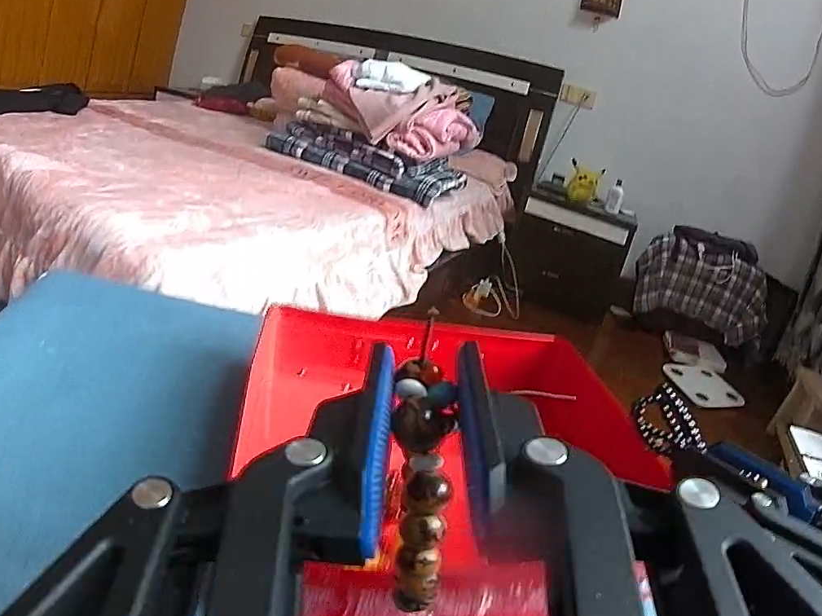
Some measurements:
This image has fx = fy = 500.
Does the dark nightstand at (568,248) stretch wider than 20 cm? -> Yep
